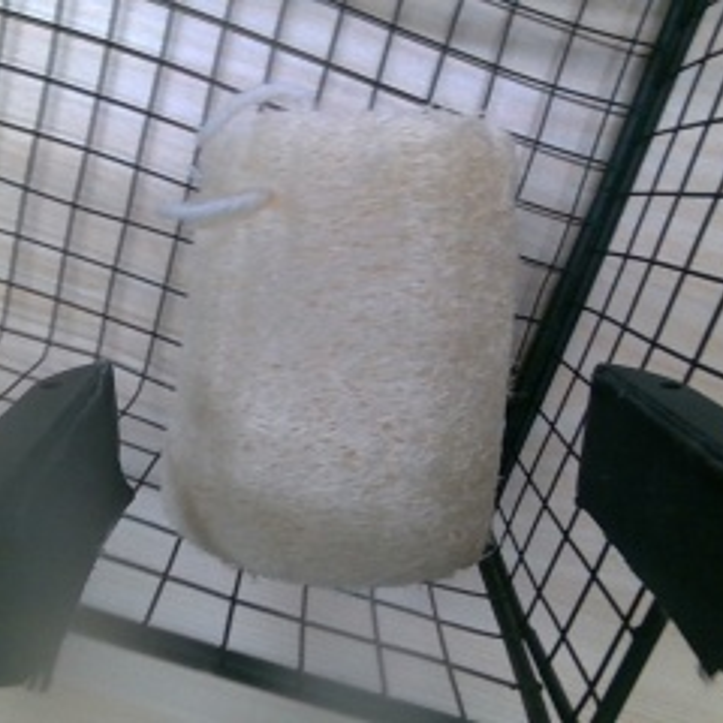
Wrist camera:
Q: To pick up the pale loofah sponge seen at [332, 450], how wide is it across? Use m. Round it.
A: 0.06
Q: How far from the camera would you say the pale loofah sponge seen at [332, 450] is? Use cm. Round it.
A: 11
